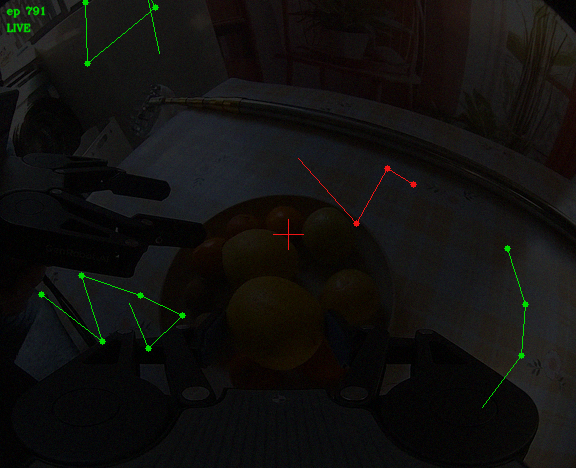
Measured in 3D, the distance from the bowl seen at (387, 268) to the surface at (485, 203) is 7.2 inches.
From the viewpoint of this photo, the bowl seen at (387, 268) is 8.0 inches away.
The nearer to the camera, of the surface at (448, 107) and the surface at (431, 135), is the surface at (431, 135).
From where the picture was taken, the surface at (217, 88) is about 21.0 inches away.
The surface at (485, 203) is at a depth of 9.8 inches.
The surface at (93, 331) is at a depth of 9.7 inches.
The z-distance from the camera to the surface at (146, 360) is 3.2 inches.
